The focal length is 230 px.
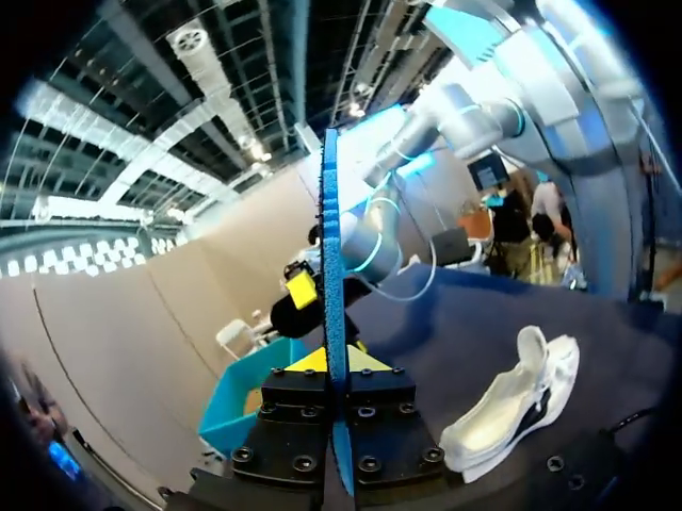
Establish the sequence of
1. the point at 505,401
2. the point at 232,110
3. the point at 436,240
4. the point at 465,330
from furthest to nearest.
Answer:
the point at 232,110 → the point at 436,240 → the point at 465,330 → the point at 505,401

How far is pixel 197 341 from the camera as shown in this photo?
200.2 centimetres

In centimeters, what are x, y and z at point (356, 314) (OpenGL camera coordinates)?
(7.4, -23.2, -95.2)

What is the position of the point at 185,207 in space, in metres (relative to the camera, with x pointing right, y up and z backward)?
(-4.562, 1.600, -5.457)

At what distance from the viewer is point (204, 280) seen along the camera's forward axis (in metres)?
2.36

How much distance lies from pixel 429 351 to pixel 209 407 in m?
0.62

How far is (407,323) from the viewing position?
26.81 inches

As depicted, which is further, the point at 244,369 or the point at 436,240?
the point at 436,240

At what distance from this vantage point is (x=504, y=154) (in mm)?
523

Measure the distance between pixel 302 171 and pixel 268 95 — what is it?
12.002 ft

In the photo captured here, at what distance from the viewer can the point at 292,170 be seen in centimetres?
227.5

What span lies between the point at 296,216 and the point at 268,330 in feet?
4.01

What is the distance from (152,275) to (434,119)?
2596mm

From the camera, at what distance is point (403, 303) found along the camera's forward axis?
2.689 feet

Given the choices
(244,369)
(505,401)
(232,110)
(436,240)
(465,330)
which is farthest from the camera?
(232,110)

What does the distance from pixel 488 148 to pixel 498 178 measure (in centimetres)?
222.6

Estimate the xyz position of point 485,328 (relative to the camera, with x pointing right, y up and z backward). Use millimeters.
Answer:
(357, -166, -450)

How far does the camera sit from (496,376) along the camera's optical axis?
1.026 feet

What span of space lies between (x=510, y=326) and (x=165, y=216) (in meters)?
7.39

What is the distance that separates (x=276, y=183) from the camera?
229.1cm

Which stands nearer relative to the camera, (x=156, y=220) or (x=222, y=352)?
(x=222, y=352)

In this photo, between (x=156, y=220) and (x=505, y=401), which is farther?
(x=156, y=220)

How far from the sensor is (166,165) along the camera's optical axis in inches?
132.81
